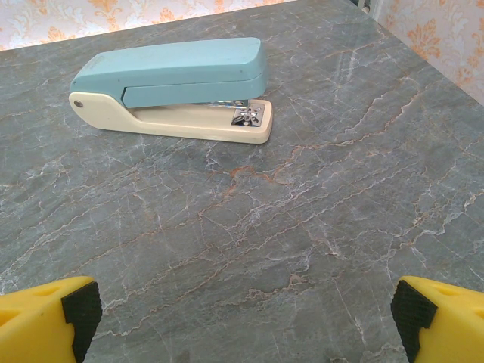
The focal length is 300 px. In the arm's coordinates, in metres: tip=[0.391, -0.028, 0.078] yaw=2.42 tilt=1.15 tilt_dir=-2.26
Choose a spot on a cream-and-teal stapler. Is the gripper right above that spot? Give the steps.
Cream-and-teal stapler: pixel (175, 86)
Spot straight below the gripper: (256, 335)
Offset right in the image: about -0.049 m
Offset up in the image: about 0.142 m
Image right, in the arm's axes = (cos(yaw), sin(yaw)) = (cos(2.42), sin(2.42)) = (-0.751, 0.661)
Image up, in the arm's axes = (-sin(yaw), cos(yaw)) = (-0.661, -0.751)
Move = offset right * image right + offset up * image up = -0.049 * (-0.751, 0.661) + 0.142 * (-0.661, -0.751) = (-0.057, -0.139) m
Target = tip + move = (0.391, -0.028) + (-0.057, -0.139) = (0.334, -0.167) m
Distance to move = sqrt((-0.057)^2 + (-0.139)^2) = 0.150 m
Lined up (within 0.02 m)? 0.150 >= 0.02, so no
